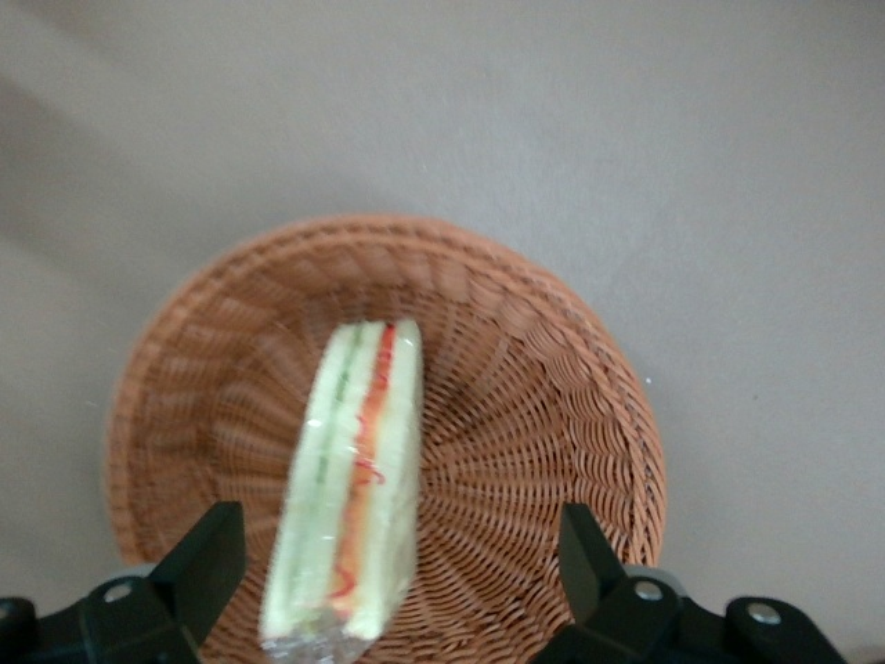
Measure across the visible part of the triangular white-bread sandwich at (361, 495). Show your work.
Physical span ≈ 6.0 cm
Opposite edges: (287, 480), (416, 506)
Apparent span = √((416 − 287)² + (506 − 480)²) = 132 px
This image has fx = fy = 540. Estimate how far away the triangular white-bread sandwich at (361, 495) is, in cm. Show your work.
Distance from the camera = focal length × physical span ÷ apparent span = 540 × 6.0 ÷ 132 = 24.5 cm
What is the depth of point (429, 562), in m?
0.325
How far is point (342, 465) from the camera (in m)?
0.232
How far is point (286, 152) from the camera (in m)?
0.305
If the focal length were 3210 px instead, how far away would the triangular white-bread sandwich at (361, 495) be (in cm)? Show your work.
Distance from the camera = focal length × physical span ÷ apparent span = 3210 × 6.0 ÷ 132 = 145.9 cm
